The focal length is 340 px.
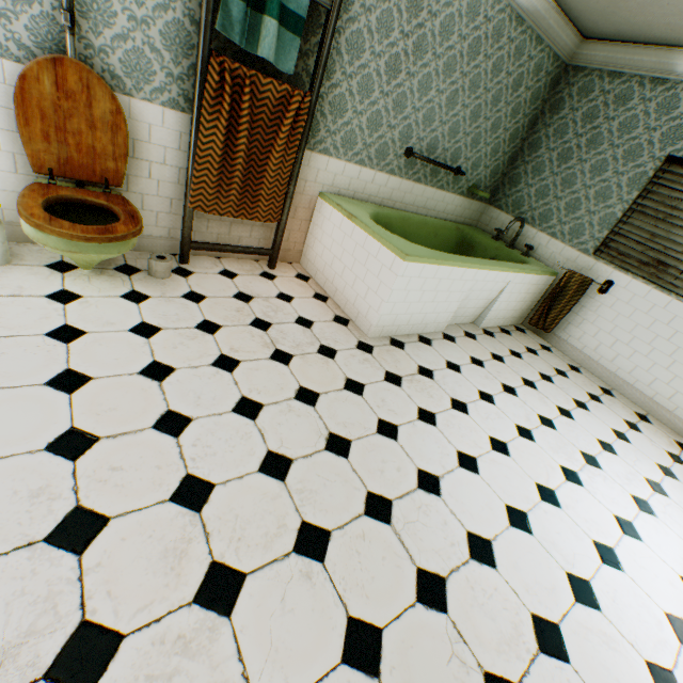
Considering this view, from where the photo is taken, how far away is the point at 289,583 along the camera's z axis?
1.38 m

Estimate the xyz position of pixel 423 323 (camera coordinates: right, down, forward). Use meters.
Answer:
(0.85, -0.18, 3.54)

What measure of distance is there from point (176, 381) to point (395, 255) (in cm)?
190

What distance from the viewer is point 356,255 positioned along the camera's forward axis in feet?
10.6

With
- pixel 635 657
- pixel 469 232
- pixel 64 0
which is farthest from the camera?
pixel 469 232

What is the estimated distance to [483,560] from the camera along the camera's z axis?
175 centimetres

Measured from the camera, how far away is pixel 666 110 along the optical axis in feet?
11.9

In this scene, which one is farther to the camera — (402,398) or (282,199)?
(282,199)

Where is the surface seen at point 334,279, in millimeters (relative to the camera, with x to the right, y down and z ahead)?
(-72, -646, 3533)

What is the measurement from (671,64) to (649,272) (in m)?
2.11

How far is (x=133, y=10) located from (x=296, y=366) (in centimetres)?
251

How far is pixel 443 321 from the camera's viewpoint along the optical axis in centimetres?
374

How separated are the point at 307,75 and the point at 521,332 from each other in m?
3.93

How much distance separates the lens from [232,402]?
6.64ft

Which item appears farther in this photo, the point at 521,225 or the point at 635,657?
the point at 521,225

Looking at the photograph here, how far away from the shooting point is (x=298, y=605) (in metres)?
1.33

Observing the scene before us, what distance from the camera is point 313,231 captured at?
3.78 m

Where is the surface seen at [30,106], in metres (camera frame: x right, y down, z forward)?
(-1.90, -1.43, 2.08)

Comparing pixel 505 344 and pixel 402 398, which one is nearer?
pixel 402 398

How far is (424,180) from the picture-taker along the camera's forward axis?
428 centimetres

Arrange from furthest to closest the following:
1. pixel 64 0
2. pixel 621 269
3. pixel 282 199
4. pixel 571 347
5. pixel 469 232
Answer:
pixel 469 232, pixel 571 347, pixel 621 269, pixel 282 199, pixel 64 0

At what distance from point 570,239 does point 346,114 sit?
128 inches

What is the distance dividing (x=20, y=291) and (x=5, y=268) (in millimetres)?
309
